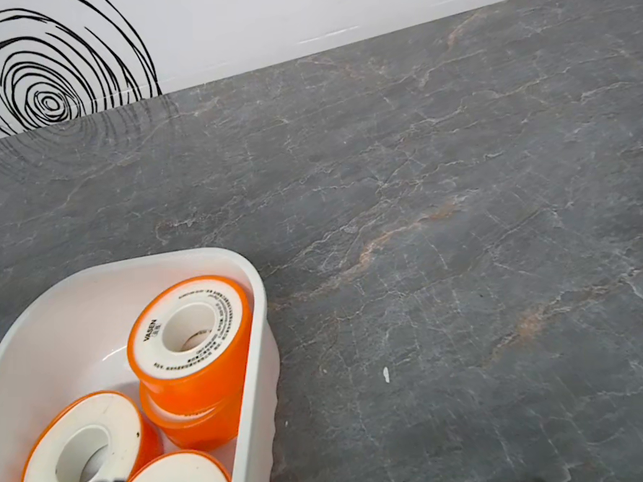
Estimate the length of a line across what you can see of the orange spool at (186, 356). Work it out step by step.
Actual span ≈ 7.3 cm
Opposite edges: (180, 415), (196, 278)
Span in pixels = √((196 − 180)² + (415 − 278)²) = 138 px
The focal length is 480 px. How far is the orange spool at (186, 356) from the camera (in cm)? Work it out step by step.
Depth = focal length × actual span ÷ span in pixels = 480 × 7.3 ÷ 138 = 25.4 cm
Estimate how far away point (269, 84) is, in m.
0.535
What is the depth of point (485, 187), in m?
0.353
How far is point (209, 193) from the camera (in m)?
0.434
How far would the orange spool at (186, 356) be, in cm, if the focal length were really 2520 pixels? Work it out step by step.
Depth = focal length × actual span ÷ span in pixels = 2520 × 7.3 ÷ 138 = 133.3 cm
